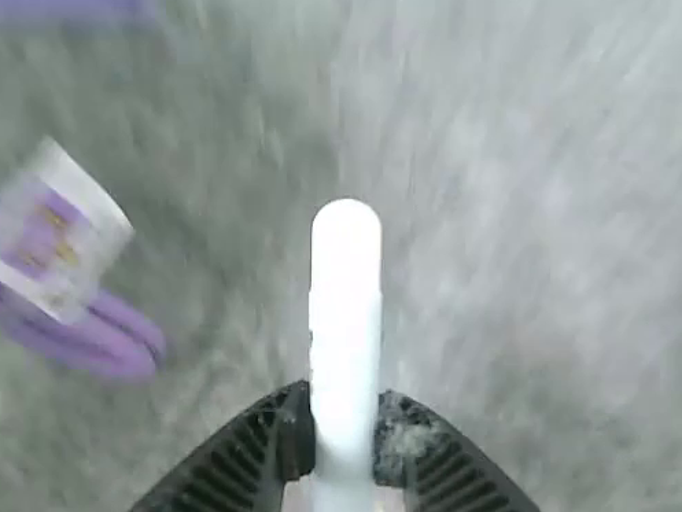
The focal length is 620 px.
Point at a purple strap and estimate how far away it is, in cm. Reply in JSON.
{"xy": [66, 331], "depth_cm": 20.2}
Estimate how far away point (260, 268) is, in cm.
20.9
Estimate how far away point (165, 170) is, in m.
0.21
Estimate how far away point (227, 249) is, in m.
0.21
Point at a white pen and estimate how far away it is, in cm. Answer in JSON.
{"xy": [345, 331], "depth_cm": 11.2}
